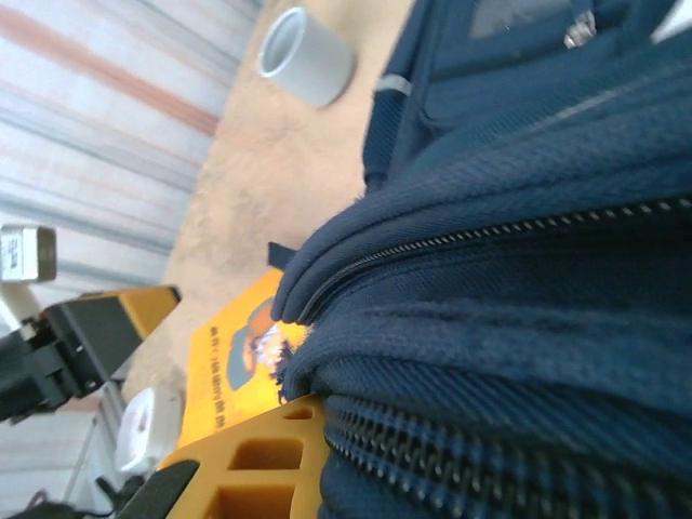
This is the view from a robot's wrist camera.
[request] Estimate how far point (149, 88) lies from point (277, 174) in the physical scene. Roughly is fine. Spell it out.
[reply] thirty-one centimetres
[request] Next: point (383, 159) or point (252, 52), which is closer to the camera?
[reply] point (383, 159)
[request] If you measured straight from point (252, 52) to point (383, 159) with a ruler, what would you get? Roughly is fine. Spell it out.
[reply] forty-six centimetres
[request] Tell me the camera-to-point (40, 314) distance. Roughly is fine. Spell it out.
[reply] thirty-one centimetres
